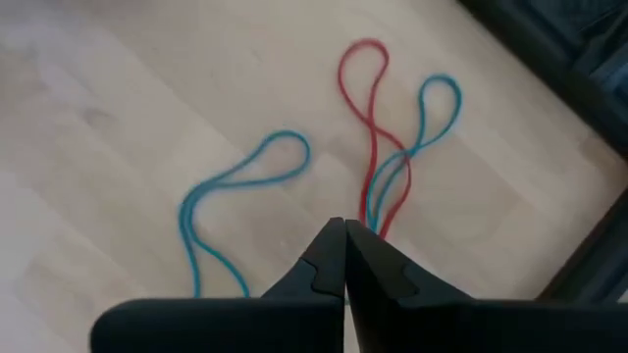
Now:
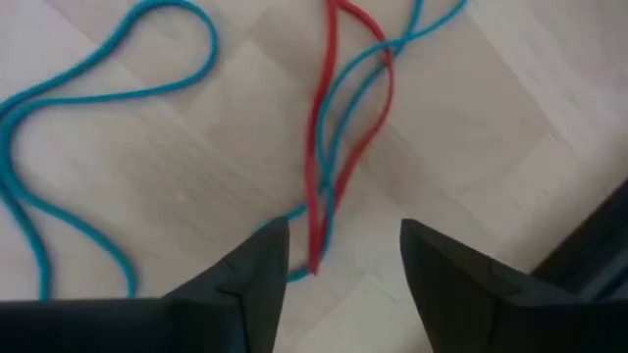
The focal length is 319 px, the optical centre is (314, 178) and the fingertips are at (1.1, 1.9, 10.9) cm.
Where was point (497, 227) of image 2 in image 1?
[493, 270]
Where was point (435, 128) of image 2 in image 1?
[441, 200]
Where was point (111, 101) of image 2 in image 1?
[250, 185]
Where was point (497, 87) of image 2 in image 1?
[479, 175]
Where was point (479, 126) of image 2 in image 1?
[470, 199]
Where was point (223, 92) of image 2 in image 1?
[312, 180]
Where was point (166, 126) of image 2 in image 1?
[279, 200]
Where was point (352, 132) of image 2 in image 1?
[388, 202]
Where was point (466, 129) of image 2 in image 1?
[462, 201]
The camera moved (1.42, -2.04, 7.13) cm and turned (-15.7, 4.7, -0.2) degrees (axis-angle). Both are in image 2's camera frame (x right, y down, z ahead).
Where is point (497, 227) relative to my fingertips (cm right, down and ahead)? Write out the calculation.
In image 1: (493, 270)
Lens distortion: small
With the camera's turn undone = (493, 270) rotated by (15.7, -4.7, 0.2) degrees = (454, 179)
Shift in y = 179 - 227 = -48 px
Pixels from centre = 179 - 178 = 1 px
Depth = (focal length × move down - pixels from centre × move ahead) / shift = (319 × (-2.04) - 1 × 7.13) / (-48) = (-650.76 - 7.13) / (-48) = -657.89 / (-48) = 13.7 cm
Right of the camera = (x - centre x) × depth / focal length = (497 - 314) × 13.7 / 319 = 7.9 cm
Down from the camera = (y - centre y) × depth / focal length = (227 - 178) × 13.7 / 319 = 2.1 cm
Offset = (right, down, depth) - fingertips = (7.9, 2.1, 13.7) - (1.1, 1.9, 10.9) = (6.8, 0.2, 2.8) cm
Would closing now pinch that exact spot? no
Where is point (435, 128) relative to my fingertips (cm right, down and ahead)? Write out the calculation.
In image 1: (441, 200)
Lens distortion: small
With the camera's turn undone = (441, 200) rotated by (15.7, -4.7, 0.2) degrees = (414, 113)
Shift in x = 414 - 435 = -21 px
Pixels from centre = 414 - 314 = 100 px
Depth = (focal length × move right - pixels from centre × move ahead) / shift = (319 × 1.42 - 100 × 7.13) / (-21) = (452.98 - 713) / (-21) = -260.02 / (-21) = 12.4 cm
Right of the camera = (x - centre x) × depth / focal length = (435 - 314) × 12.4 / 319 = 4.7 cm
Down from the camera = (y - centre y) × depth / focal length = (128 - 178) × 12.4 / 319 = -1.9 cm
Offset = (right, down, depth) - fingertips = (4.7, -1.9, 12.4) - (1.1, 1.9, 10.9) = (3.6, -3.8, 1.5) cm
Would closing now pinch that exact spot? no
